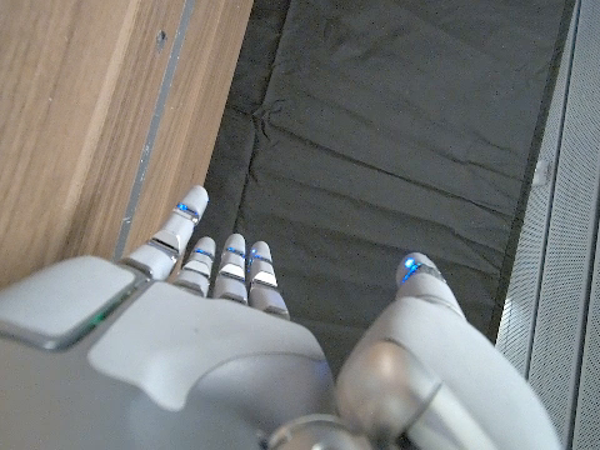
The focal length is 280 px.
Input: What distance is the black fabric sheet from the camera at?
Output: 69.9 cm.
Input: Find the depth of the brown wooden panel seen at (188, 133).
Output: 36.1 cm.
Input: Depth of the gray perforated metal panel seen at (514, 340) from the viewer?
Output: 141.7 cm.
